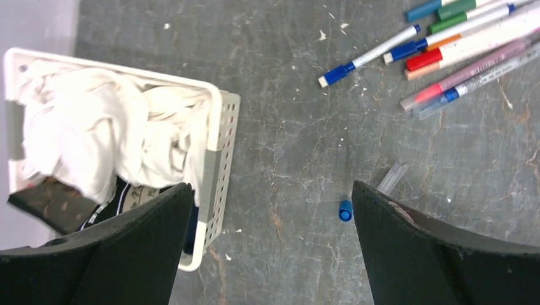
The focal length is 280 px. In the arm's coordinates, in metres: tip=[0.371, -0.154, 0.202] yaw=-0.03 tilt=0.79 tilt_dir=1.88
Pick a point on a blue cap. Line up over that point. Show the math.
Blue cap: pixel (346, 206)
Where the gripper would land: (322, 146)
Offset right in the image ≈ 0.030 m
Offset up in the image ≈ -0.066 m
Image right, in the arm's axes = (cos(yaw), sin(yaw)) = (cos(-0.03), sin(-0.03)) = (1.000, -0.030)
Image up, in the arm's axes = (-sin(yaw), cos(yaw)) = (0.030, 1.000)
Move = offset right × image right + offset up × image up = 0.030 × (1.000, -0.030) + (-0.066) × (0.030, 1.000) = (0.028, -0.067) m
Goal = tip + move = (0.371, -0.154) + (0.028, -0.067) = (0.399, -0.221) m
Distance to move = √(0.028² + (-0.067)²) = 0.073 m
Lined up already (within 0.02 m)? 0.073 ≥ 0.02, so no
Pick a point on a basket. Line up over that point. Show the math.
Basket: pixel (19, 57)
Where the gripper would land: (322, 146)
Offset right in the image ≈ -0.353 m
Offset up in the image ≈ 0.109 m
Image right, in the arm's axes = (cos(yaw), sin(yaw)) = (cos(-0.03), sin(-0.03)) = (1.000, -0.030)
Image up, in the arm's axes = (-sin(yaw), cos(yaw)) = (0.030, 1.000)
Move = offset right × image right + offset up × image up = -0.353 × (1.000, -0.030) + 0.109 × (0.030, 1.000) = (-0.350, 0.120) m
Goal = tip + move = (0.371, -0.154) + (-0.350, 0.120) = (0.021, -0.034) m
Distance to move = √((-0.350)² + 0.120²) = 0.370 m
Lined up already (within 0.02 m)? 0.370 ≥ 0.02, so no
